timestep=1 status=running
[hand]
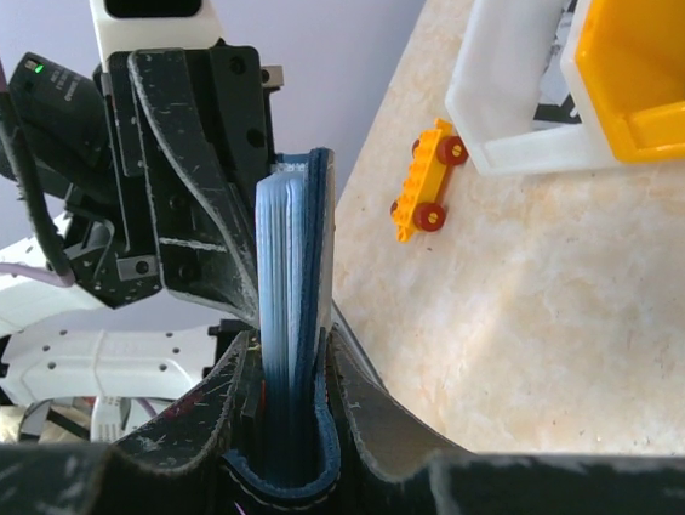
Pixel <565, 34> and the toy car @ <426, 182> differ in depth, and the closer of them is pixel <565, 34>.
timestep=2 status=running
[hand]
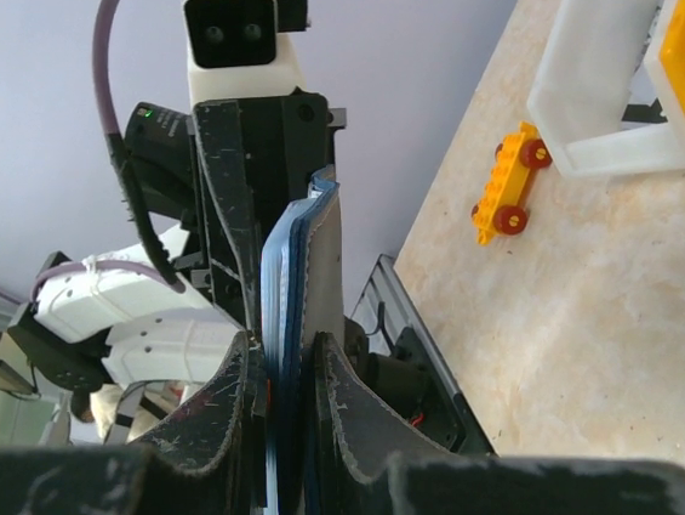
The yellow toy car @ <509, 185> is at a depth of 49.7 cm.
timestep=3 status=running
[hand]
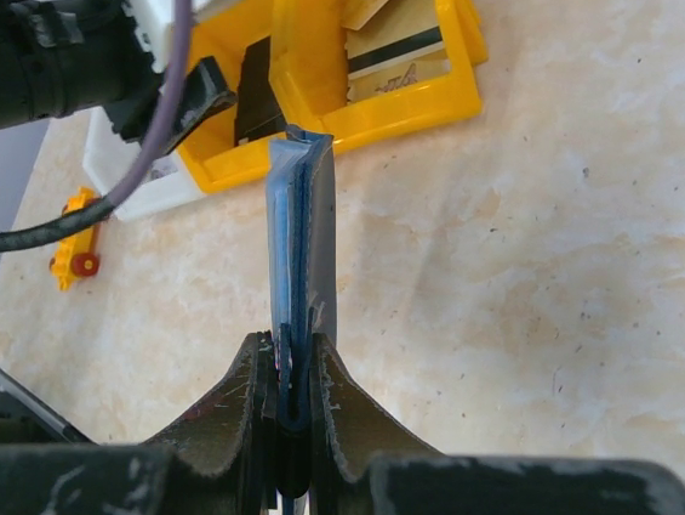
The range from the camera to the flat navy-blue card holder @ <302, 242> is 11.9 cm.
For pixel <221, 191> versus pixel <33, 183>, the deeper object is pixel <33, 183>.
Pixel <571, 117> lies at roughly 32.4 cm from the camera.
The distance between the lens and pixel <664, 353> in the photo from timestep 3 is 26.6 cm.
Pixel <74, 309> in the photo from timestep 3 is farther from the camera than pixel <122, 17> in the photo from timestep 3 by 29.6 cm.
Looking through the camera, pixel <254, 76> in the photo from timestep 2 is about 25.5 cm away.
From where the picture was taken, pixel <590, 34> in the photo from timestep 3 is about 33.2 cm away.
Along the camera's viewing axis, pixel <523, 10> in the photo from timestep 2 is 64.4 cm out.
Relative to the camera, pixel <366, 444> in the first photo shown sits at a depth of 7.2 cm.
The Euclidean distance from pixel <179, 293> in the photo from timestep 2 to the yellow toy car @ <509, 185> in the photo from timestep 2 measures 31.2 cm.
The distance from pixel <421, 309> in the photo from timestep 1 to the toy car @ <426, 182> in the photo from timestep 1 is 11.8 cm.
